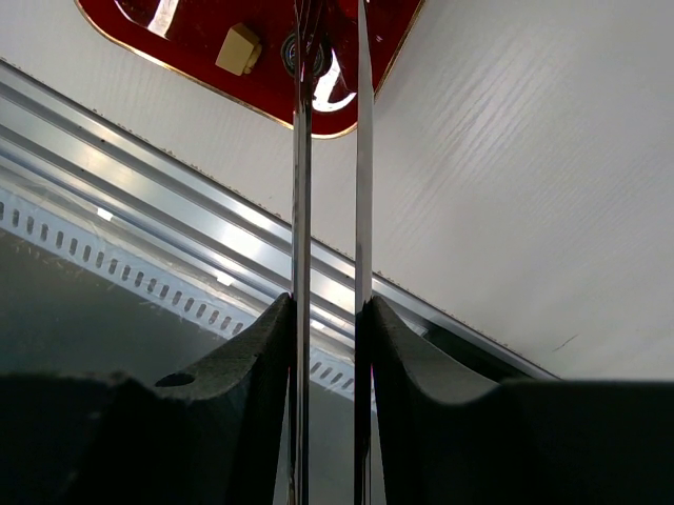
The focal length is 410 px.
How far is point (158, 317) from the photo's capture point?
13.80 inches

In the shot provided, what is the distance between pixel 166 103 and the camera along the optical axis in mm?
252

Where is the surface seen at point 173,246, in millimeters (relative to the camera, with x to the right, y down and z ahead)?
(-124, -4, 309)

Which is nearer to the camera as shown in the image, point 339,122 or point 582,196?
point 339,122

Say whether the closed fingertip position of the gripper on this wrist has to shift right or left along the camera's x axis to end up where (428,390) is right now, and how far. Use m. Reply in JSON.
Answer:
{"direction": "right", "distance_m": 0.017}

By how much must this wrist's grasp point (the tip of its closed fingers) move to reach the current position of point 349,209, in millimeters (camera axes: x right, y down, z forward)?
(10, -46, 128)

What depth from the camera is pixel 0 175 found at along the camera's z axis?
0.292 m

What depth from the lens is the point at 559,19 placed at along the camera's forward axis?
20.6 centimetres

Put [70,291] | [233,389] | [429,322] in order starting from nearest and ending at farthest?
[233,389] → [429,322] → [70,291]

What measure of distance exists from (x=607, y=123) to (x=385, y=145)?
0.125 m

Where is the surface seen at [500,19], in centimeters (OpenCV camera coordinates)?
(8.3, -11.9, 20.9)

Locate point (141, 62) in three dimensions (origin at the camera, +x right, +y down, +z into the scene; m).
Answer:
(-0.116, -0.112, 0.240)

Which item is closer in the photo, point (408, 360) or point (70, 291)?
point (408, 360)

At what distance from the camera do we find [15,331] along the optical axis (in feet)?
1.250

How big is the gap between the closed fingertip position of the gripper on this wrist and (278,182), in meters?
0.144

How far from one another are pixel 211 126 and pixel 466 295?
21.2cm

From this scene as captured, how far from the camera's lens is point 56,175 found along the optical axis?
287 millimetres

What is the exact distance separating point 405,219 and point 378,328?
6.92 inches

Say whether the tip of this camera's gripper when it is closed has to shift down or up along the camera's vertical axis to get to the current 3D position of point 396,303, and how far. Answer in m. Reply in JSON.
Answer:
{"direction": "down", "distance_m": 0.022}

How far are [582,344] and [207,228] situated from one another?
0.982ft

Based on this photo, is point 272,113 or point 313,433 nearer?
point 272,113

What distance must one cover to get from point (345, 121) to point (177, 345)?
0.257 meters

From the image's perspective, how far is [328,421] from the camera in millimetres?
404

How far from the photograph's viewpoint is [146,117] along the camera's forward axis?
0.258 m

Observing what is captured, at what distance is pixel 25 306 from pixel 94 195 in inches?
6.00

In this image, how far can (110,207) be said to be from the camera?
0.973 feet

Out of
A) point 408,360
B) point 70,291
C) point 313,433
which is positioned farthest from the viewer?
point 313,433
